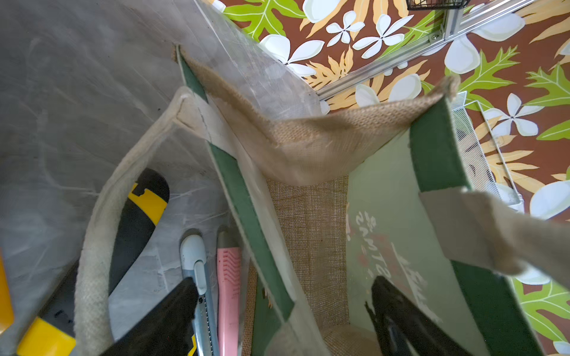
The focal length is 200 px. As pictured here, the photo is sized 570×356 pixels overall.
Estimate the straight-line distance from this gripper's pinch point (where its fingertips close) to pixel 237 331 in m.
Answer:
0.216

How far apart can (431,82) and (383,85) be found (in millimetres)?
129

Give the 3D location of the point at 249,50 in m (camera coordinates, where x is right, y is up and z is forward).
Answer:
(-0.071, 0.244, 0.416)

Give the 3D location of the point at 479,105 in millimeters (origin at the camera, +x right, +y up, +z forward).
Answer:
(508, 171, 516)

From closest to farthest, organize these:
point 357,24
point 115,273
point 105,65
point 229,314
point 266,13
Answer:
point 115,273
point 105,65
point 229,314
point 266,13
point 357,24

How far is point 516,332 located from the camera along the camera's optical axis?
7.9 cm

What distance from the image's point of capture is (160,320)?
2.69 inches

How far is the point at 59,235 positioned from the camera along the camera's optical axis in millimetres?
156

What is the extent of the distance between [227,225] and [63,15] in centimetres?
25.9

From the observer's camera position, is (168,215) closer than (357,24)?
Yes

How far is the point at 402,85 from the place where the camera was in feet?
2.053

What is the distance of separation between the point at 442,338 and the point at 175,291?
0.314 feet

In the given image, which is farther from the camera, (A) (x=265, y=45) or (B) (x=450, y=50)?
(B) (x=450, y=50)

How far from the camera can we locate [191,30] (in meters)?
0.304

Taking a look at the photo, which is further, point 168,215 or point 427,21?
point 427,21

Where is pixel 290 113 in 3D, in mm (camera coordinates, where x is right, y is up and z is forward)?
(17, 150, 510)

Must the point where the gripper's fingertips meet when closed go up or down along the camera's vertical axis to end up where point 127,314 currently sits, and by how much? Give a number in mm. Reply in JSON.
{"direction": "down", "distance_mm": 67}

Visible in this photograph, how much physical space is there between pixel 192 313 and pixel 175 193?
17.3cm

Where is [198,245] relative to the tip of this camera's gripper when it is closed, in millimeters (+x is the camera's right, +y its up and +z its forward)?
(-100, -26, 138)

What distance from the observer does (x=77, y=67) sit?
0.184 meters

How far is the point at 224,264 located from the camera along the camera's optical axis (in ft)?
0.862

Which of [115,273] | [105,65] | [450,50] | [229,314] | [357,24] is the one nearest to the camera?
[115,273]

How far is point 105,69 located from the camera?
0.661 ft

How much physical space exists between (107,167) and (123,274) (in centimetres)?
9.3

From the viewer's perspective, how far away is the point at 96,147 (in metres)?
0.184

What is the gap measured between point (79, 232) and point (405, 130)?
25.7 centimetres

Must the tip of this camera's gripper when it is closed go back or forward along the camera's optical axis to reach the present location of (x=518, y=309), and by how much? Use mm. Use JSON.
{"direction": "back", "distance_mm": 18}
